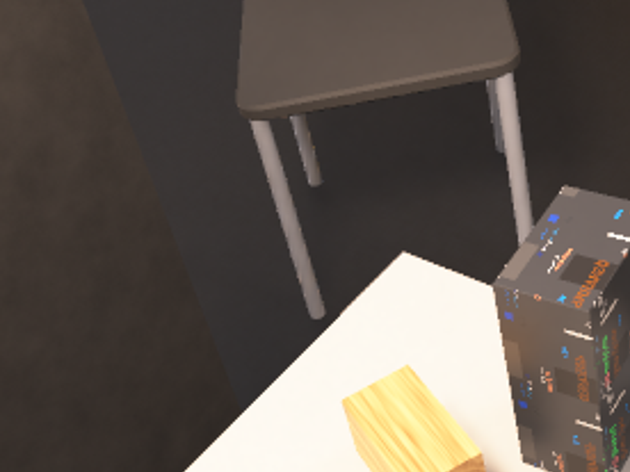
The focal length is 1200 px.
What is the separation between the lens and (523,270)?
0.713 m

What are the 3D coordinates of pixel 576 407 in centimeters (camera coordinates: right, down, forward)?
(16.2, 10.6, 74.2)

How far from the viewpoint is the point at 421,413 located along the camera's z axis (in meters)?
0.798

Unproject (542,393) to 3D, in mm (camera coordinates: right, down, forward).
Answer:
(143, 99, 753)

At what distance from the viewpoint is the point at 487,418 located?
2.803ft

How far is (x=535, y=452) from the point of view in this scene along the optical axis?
80.1cm

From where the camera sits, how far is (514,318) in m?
0.720

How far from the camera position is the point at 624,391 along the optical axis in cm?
76.1

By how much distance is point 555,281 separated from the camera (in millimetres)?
700

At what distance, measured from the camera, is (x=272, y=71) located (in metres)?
1.880

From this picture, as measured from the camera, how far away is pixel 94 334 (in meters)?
1.273
